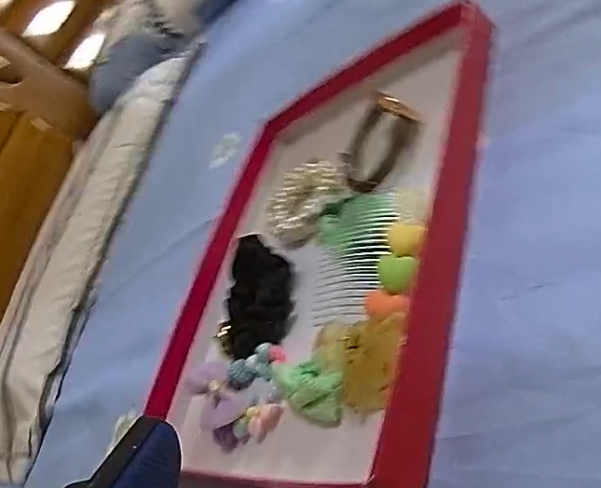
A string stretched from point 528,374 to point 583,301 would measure 1.3 in.
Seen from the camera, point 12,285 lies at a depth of 41.7 in.
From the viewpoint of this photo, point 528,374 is 7.1 in away.
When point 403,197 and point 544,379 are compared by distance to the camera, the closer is point 544,379.
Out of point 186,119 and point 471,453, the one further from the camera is point 186,119.
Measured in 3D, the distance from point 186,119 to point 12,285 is 22.0 in.
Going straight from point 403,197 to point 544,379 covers 5.3 in.
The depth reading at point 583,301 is 7.0 in.
